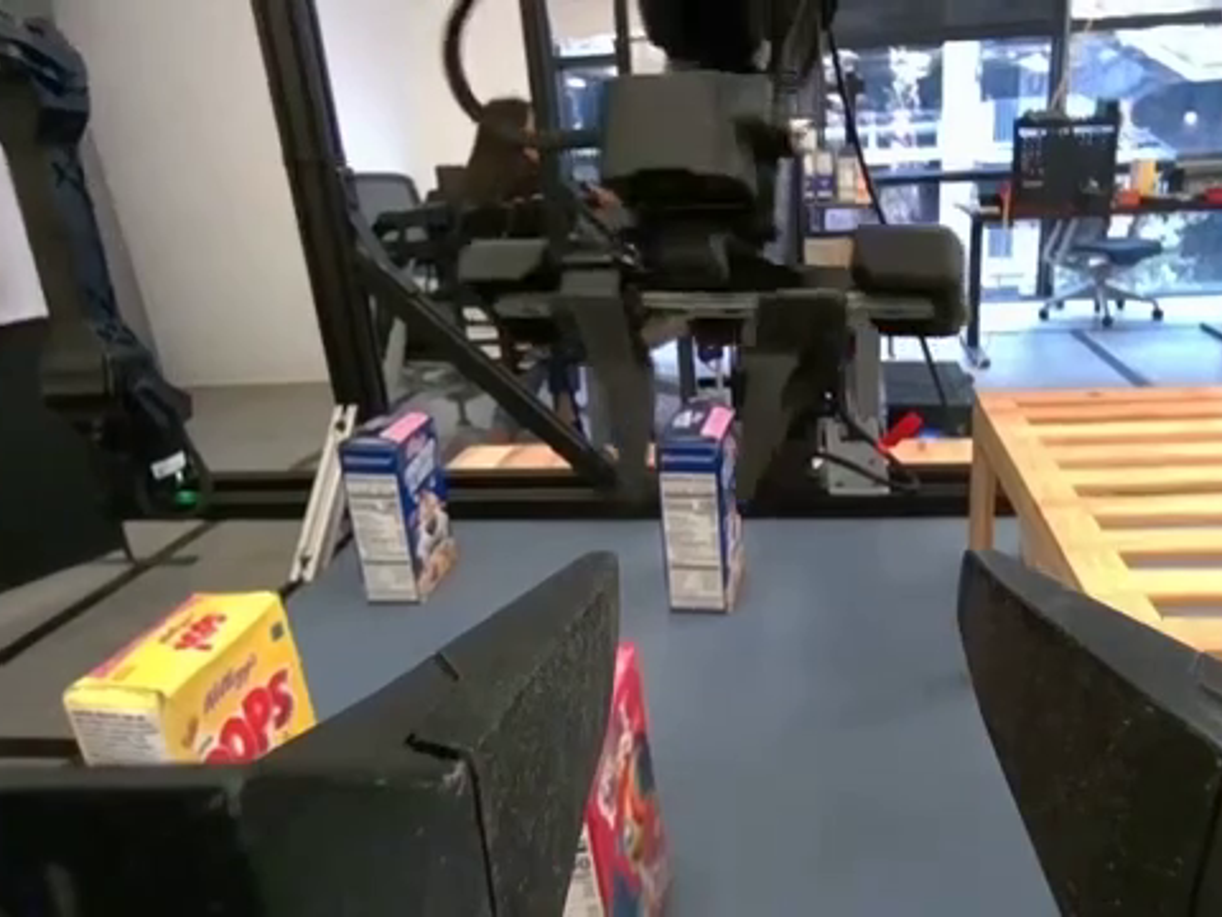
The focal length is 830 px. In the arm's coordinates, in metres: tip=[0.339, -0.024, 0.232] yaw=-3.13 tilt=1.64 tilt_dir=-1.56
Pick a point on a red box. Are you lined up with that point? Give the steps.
Red box: pixel (619, 877)
Where the gripper would land if lowered vertically: below the image
Offset right in the image ≈ -0.053 m
Offset up in the image ≈ 0.130 m
Image right, in the arm's axes = (cos(yaw), sin(yaw)) = (cos(-3.13), sin(-3.13)) = (-1.000, -0.012)
Image up, in the arm's axes = (-sin(yaw), cos(yaw)) = (0.012, -1.000)
Move = offset right × image right + offset up × image up = -0.053 × (-1.000, -0.012) + 0.130 × (0.012, -1.000) = (0.055, -0.129) m
New position = tip + move = (0.339, -0.024) + (0.055, -0.129) = (0.394, -0.153) m
Distance to move = √(0.055² + (-0.129)²) = 0.140 m
Lined up (within 0.02 m)? 0.140 ≥ 0.02, so no
